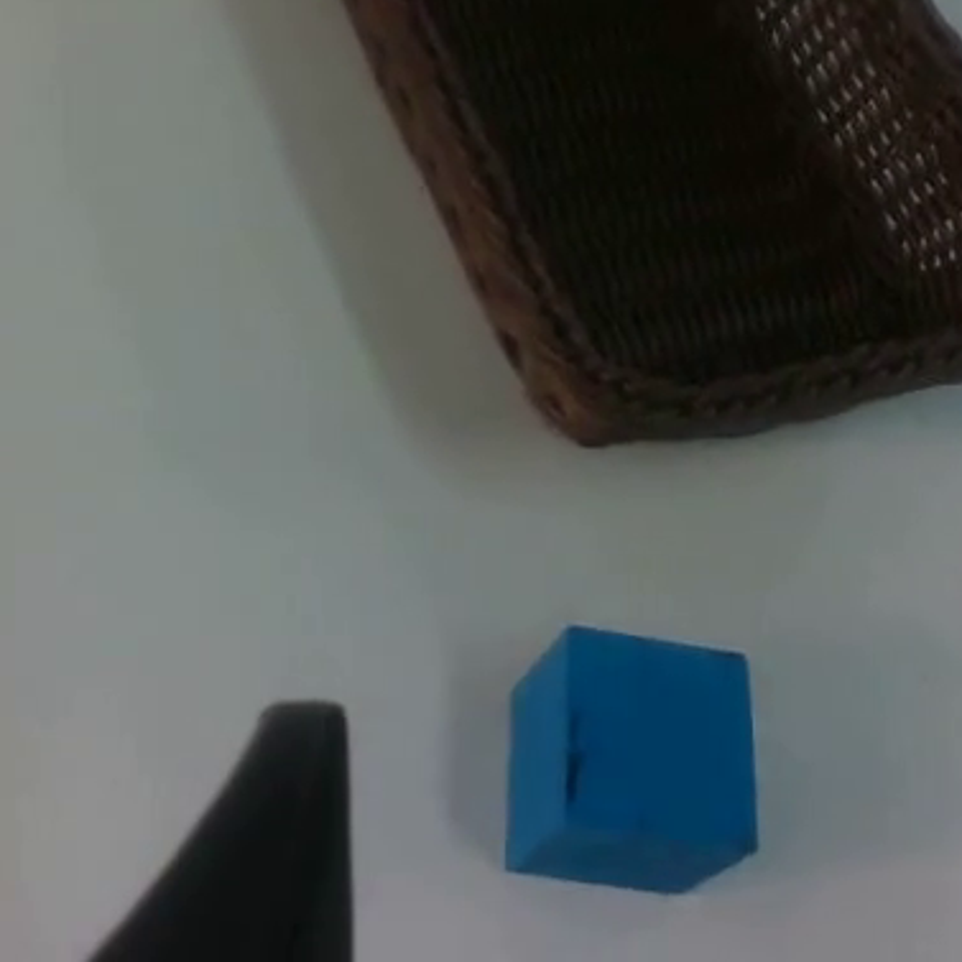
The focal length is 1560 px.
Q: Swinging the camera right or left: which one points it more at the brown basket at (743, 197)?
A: right
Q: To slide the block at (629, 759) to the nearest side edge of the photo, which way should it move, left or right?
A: right
